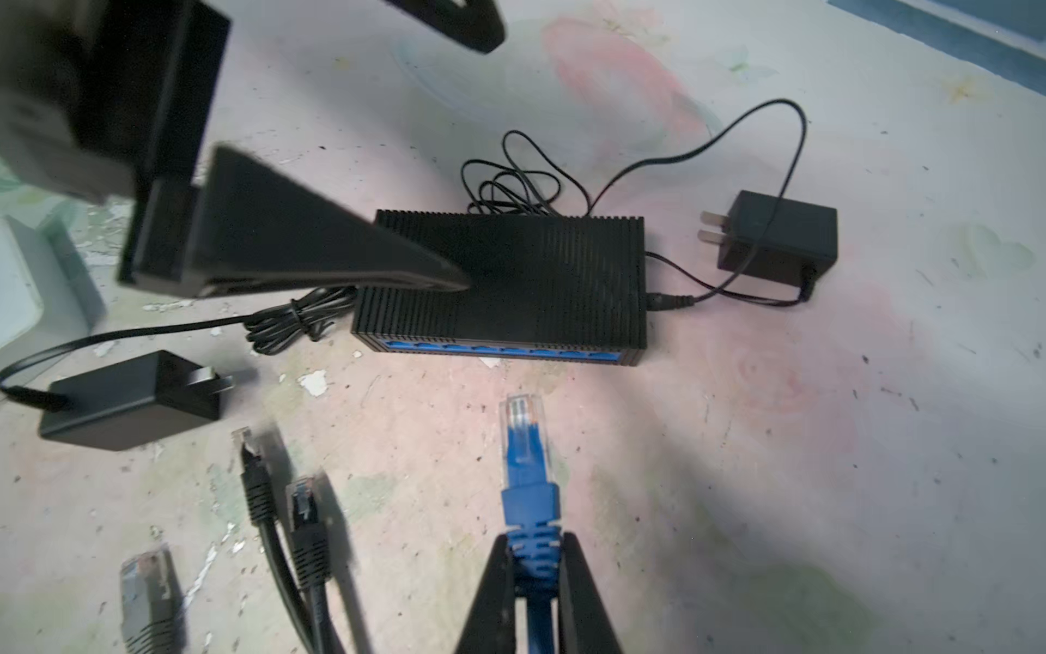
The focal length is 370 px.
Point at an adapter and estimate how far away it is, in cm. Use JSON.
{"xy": [150, 396], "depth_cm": 16.1}
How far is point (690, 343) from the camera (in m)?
0.196
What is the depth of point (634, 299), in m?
0.174
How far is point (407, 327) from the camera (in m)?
0.175
